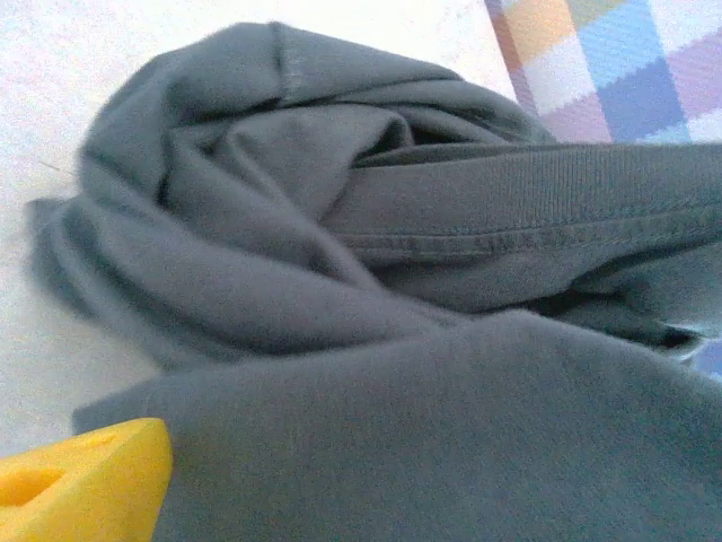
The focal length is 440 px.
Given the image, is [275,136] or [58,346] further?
[58,346]

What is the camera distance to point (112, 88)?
0.314 metres

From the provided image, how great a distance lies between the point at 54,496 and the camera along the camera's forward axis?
6.2 centimetres

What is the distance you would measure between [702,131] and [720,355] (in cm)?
30.5

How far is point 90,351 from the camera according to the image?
28.0 centimetres

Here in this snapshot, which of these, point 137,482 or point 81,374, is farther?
point 81,374

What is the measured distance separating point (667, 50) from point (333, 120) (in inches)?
24.28

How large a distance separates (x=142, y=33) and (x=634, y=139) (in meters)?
0.615

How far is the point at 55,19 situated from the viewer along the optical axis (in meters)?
0.300

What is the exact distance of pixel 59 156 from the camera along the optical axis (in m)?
0.288

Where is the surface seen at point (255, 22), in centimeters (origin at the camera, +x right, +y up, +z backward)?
(-8.9, 22.4, -39.4)

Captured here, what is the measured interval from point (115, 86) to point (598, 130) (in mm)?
622

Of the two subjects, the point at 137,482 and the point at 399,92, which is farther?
the point at 399,92

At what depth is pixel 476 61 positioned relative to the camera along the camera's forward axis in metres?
0.593

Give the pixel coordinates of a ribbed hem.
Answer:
(530, 192)

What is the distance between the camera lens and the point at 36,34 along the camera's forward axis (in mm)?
292

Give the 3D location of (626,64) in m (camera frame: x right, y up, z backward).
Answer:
(0.367, 0.279, -0.590)

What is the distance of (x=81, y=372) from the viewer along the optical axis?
0.902 ft
